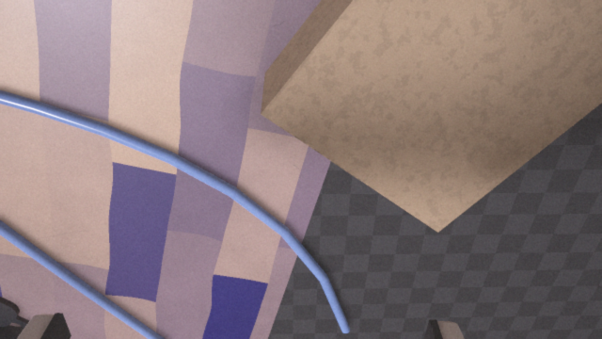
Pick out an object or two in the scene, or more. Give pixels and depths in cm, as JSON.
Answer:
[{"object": "box", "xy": [436, 91], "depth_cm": 15.2}, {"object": "key", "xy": [10, 314], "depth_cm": 26.9}]

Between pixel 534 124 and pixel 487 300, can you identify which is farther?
pixel 487 300

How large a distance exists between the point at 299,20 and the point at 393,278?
16.6cm

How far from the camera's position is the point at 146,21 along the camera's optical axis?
17.5 cm

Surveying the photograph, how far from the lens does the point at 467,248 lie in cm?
25.3

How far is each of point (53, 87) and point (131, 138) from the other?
0.127 ft

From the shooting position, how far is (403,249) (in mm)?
252

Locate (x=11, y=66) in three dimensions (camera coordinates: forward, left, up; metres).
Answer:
(0.184, 0.123, 0.044)

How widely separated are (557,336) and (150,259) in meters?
0.28

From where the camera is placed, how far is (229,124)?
203mm

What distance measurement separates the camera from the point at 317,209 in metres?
0.23

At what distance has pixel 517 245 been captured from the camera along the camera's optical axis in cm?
25.3

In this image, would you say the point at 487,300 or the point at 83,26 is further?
the point at 487,300

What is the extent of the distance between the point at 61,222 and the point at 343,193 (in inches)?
5.98

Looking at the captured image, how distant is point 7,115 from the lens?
197 millimetres

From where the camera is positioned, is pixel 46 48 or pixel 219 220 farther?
pixel 219 220

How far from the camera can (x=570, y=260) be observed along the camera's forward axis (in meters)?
0.26

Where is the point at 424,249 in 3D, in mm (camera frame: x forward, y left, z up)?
(253, -72, -46)
